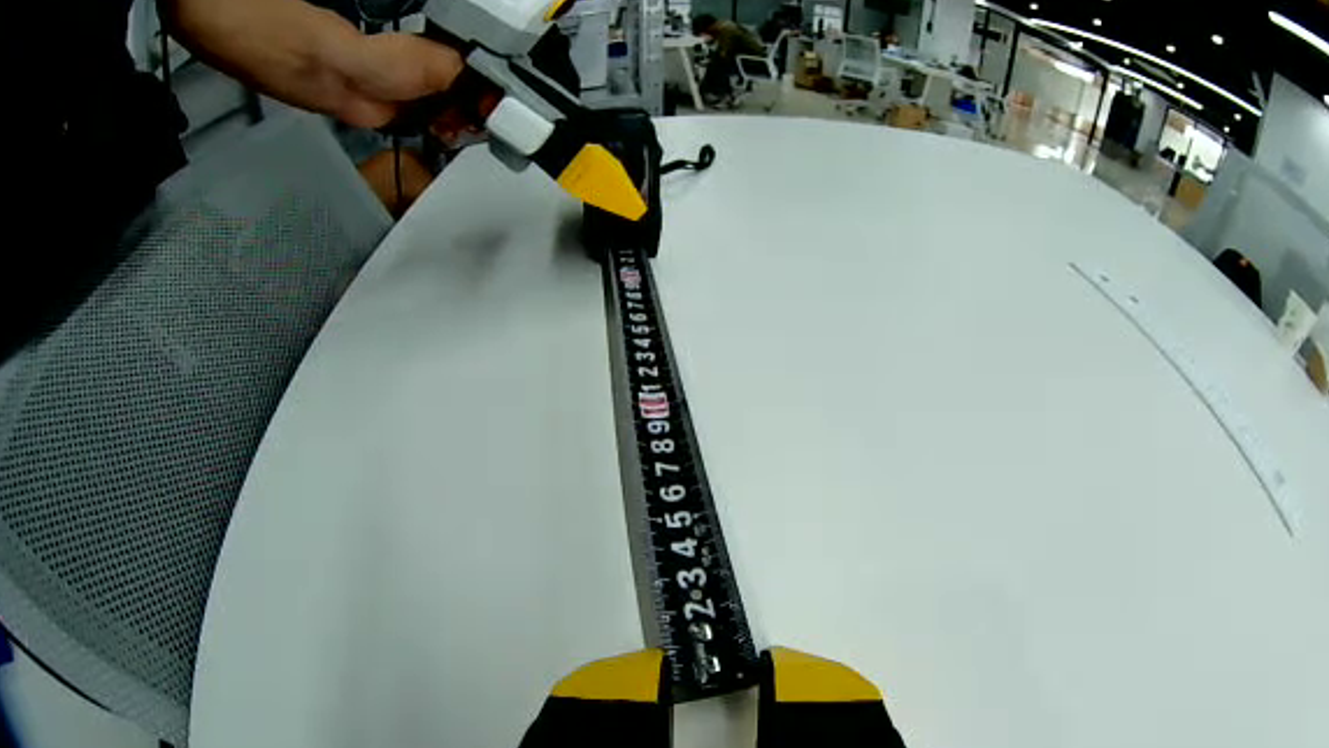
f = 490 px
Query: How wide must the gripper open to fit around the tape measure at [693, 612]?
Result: Around 3 centimeters, I'd say.
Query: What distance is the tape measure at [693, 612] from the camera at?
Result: Its depth is about 12 centimeters.
